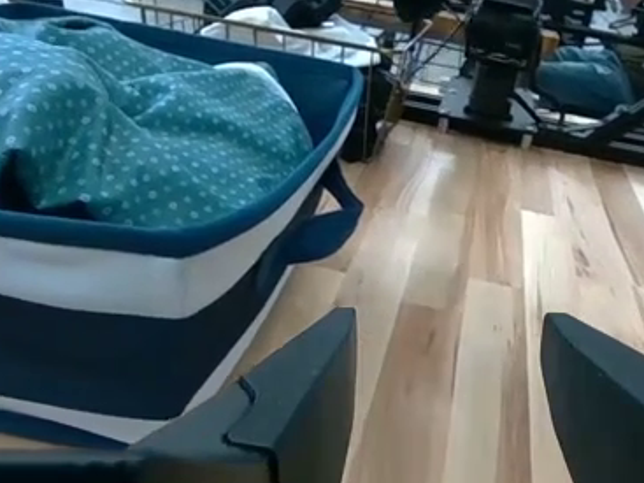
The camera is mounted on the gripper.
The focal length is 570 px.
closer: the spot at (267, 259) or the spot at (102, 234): the spot at (102, 234)
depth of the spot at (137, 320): 23.0 cm
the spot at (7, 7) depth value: 45.8 cm
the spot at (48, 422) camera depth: 29.2 cm
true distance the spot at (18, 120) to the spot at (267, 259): 11.5 cm
